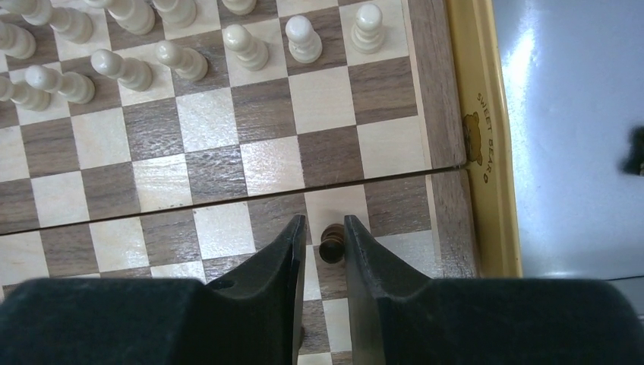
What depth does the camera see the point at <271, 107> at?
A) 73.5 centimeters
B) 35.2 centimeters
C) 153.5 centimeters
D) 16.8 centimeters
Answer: D)
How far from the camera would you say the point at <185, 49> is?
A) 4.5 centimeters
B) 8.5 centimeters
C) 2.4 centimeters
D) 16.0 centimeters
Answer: D)
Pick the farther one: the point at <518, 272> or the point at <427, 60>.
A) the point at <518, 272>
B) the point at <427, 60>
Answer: B)
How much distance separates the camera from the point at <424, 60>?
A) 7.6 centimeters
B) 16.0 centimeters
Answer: B)
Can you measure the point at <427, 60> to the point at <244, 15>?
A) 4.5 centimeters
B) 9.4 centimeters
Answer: B)
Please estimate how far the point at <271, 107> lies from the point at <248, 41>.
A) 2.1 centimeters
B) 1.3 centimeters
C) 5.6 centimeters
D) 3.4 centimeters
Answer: D)
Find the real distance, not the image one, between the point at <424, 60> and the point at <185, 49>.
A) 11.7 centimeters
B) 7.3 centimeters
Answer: A)
